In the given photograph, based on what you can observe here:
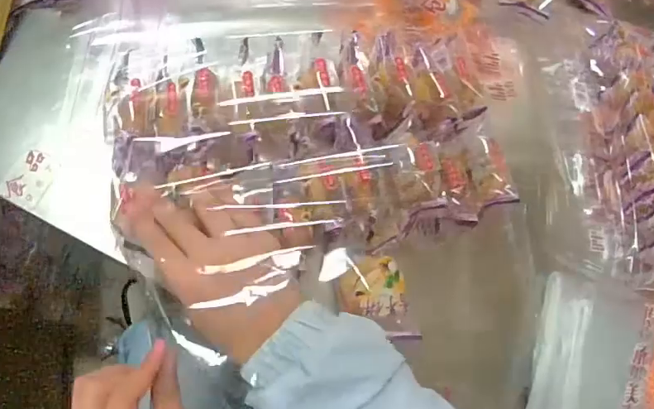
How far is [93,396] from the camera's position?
0.877 ft

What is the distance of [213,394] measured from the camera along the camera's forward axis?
0.473 metres

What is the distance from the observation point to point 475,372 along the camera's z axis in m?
0.454

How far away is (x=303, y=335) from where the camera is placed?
31.7 cm

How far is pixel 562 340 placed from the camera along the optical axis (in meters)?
0.440

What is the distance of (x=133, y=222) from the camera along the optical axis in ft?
1.150

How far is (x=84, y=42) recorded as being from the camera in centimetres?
45.1
